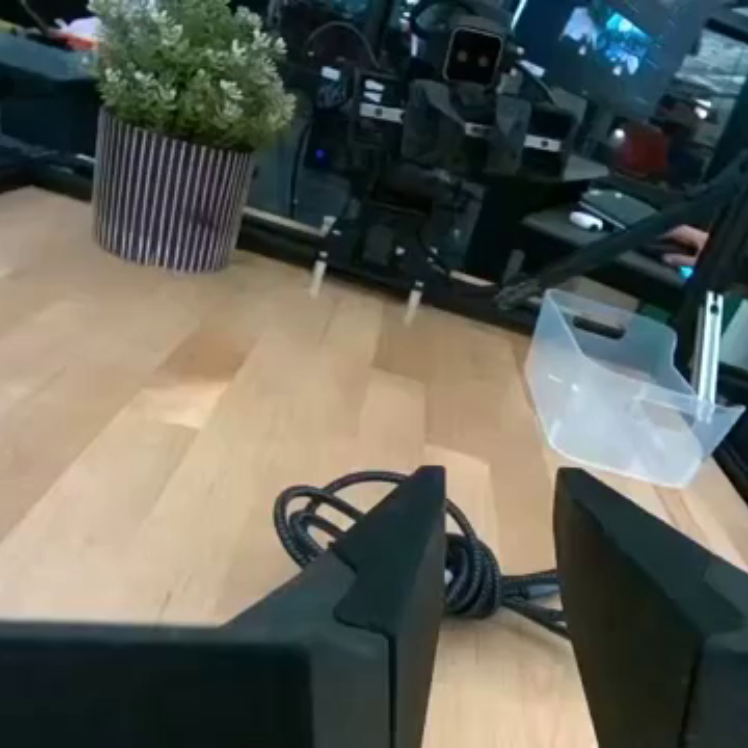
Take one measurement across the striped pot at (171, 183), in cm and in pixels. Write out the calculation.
Actual size ~ 11.3 cm
Opposite edges: (149, 263), (177, 139)
Apparent size = sqrt((177 - 149)**2 + (263 - 139)**2) = 127 px
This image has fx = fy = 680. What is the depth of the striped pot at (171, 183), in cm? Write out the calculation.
Depth = focal length * actual size / apparent size = 680 * 11.3 / 127 = 60.5 cm
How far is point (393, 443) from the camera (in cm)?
47.0
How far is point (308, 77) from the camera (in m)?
0.621
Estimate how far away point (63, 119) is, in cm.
221.3
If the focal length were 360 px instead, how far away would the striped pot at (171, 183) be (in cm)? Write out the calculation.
Depth = focal length * actual size / apparent size = 360 * 11.3 / 127 = 32.0 cm
